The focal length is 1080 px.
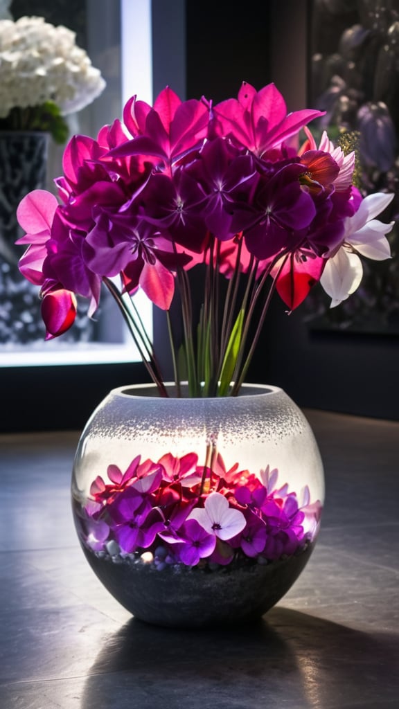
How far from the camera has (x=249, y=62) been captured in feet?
14.6

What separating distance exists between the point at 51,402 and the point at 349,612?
2.74 meters

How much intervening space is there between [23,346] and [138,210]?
309cm

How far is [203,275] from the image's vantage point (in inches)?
158

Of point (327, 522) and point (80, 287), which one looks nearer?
point (80, 287)

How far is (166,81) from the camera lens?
4.29m

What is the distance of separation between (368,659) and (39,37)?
9.98ft

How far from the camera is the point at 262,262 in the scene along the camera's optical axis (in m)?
1.27

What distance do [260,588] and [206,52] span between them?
135 inches

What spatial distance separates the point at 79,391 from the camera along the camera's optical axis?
4020 mm

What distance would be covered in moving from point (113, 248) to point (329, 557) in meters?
0.78

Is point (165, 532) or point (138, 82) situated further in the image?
point (138, 82)

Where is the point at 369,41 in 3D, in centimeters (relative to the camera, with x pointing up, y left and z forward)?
(116, -63, 398)

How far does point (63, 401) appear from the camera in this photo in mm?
3994

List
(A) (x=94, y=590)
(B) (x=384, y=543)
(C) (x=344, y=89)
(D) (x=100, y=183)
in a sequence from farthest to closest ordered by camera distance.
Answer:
(C) (x=344, y=89) > (B) (x=384, y=543) > (A) (x=94, y=590) > (D) (x=100, y=183)

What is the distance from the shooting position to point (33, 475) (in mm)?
2750

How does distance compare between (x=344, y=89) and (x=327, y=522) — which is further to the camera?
(x=344, y=89)

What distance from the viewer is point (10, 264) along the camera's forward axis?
409 centimetres

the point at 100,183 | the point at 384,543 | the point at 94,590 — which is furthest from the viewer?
the point at 384,543

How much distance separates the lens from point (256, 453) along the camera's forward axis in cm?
114

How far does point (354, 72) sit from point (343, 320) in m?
0.94

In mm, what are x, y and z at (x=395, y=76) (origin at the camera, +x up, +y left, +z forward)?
(991, -698, 3846)

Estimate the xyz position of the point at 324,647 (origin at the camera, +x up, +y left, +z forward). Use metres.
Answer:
(-0.32, -0.14, 1.19)
